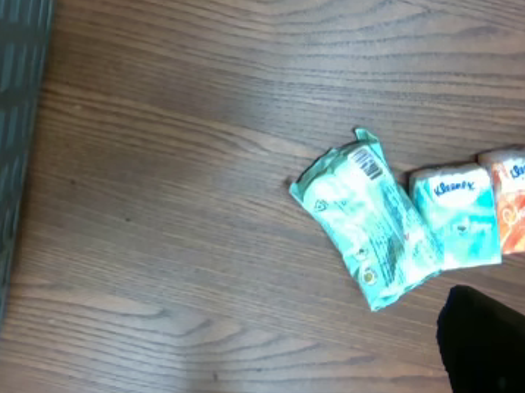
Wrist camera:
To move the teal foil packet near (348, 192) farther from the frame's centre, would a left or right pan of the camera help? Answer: left
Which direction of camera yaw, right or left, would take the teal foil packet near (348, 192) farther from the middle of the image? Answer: left
